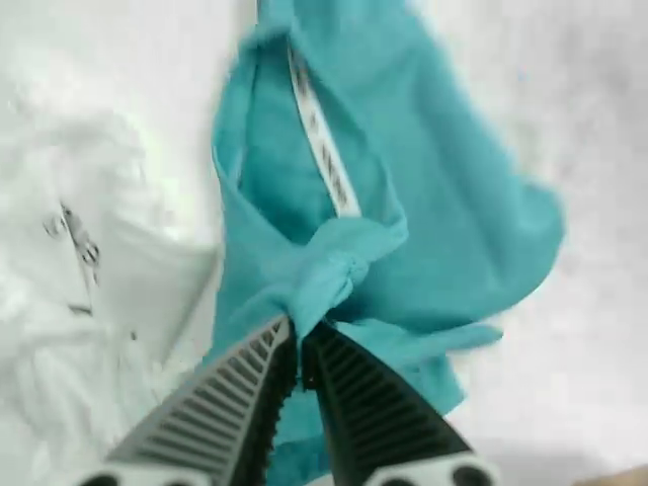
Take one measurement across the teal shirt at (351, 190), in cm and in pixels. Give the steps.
Actual size ≈ 15.5 cm
Edge pixels: (214, 159), (560, 238)
Size in the image = √((560 - 214)² + (238 - 159)²) = 355 px
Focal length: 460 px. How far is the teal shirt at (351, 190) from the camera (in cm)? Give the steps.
Depth = focal length × actual size / size in the image = 460 × 15.5 / 355 = 20.1 cm
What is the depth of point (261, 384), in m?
0.10
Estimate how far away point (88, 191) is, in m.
0.25
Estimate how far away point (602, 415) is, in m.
0.22
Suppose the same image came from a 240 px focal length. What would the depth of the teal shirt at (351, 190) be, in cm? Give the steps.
Depth = focal length × actual size / size in the image = 240 × 15.5 / 355 = 10.5 cm
